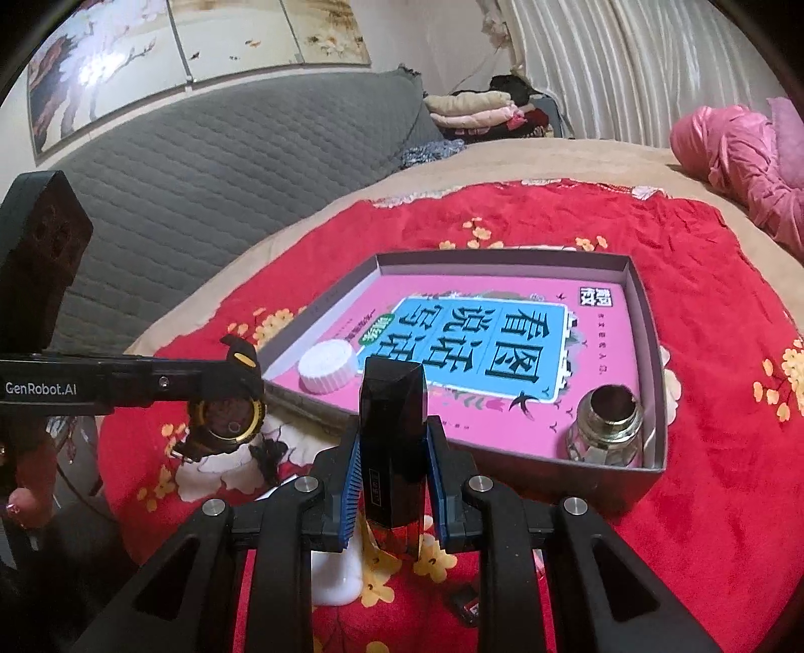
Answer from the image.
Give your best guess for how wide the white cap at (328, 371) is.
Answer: 0.050 m
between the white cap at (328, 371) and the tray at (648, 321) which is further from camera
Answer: The white cap
